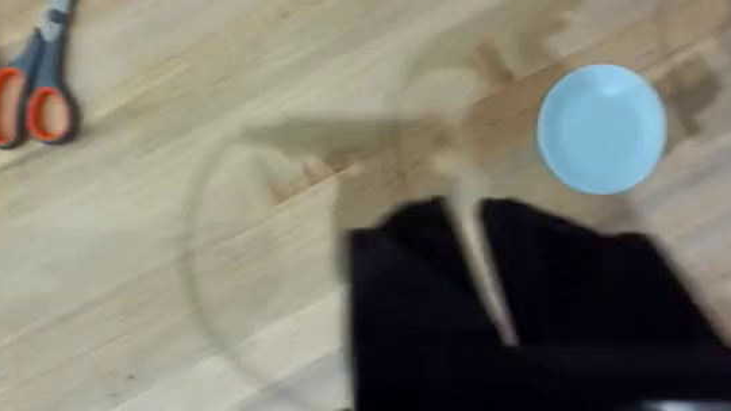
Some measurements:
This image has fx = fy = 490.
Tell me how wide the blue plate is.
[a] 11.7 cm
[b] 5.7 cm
a
